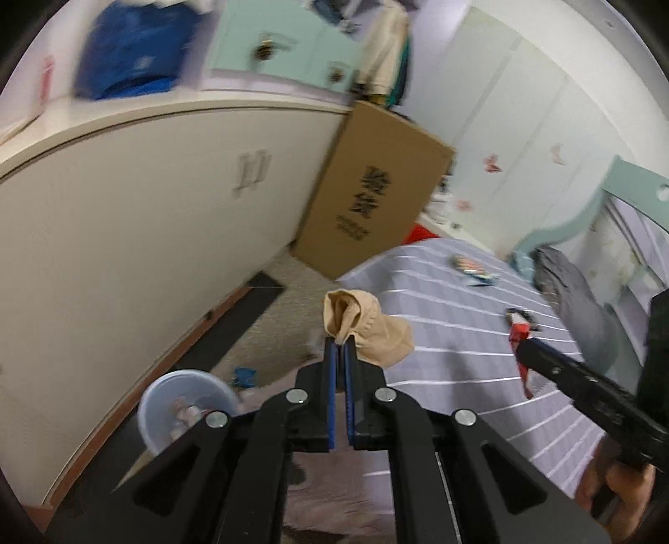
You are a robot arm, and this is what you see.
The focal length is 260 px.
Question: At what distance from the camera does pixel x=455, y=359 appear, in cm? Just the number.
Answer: 21.4

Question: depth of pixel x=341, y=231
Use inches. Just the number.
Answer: 45.9

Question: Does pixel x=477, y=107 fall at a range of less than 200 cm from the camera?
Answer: Yes.

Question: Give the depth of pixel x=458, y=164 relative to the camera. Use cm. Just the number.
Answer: 139.4

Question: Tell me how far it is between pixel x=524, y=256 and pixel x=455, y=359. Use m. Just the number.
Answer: 1.710

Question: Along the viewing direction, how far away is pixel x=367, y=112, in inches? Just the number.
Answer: 33.1

